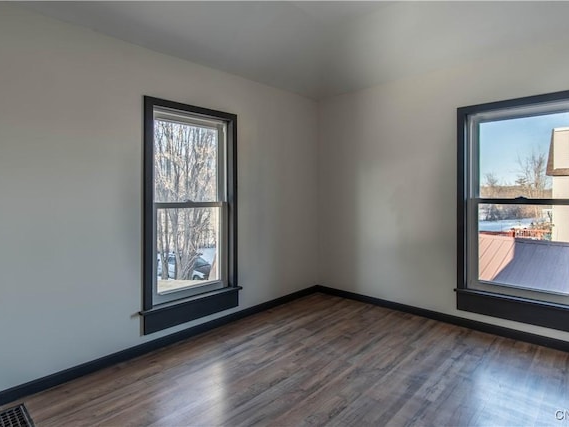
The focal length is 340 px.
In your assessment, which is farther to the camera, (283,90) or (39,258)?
(283,90)

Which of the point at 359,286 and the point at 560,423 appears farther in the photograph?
the point at 359,286

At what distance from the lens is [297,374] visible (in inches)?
95.6

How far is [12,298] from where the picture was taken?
2091 millimetres

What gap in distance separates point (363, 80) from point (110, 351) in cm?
353

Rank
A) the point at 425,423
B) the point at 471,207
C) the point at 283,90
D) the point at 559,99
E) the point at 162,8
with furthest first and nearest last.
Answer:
the point at 283,90 > the point at 471,207 > the point at 559,99 > the point at 162,8 > the point at 425,423

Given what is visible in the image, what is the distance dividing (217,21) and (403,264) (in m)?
2.92

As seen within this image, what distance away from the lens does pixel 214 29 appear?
269 cm

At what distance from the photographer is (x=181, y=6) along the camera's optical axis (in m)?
2.40

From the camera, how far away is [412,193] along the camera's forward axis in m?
3.62

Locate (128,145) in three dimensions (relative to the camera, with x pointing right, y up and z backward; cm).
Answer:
(-121, 53, -262)

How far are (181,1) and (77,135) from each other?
3.87 ft

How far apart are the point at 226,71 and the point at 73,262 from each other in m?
2.15

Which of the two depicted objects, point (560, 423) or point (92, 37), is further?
point (92, 37)

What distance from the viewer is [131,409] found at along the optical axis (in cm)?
200

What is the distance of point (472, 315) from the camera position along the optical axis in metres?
3.27

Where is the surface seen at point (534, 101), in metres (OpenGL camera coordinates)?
(2.07, 0.93, -2.90)

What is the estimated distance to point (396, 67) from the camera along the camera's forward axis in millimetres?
3473

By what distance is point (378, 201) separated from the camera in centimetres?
389

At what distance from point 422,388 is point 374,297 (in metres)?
1.71

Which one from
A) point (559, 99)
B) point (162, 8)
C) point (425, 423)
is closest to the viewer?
point (425, 423)

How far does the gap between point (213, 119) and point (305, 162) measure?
4.65ft

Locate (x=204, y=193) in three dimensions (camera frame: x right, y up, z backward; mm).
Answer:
(-765, 190, -3249)
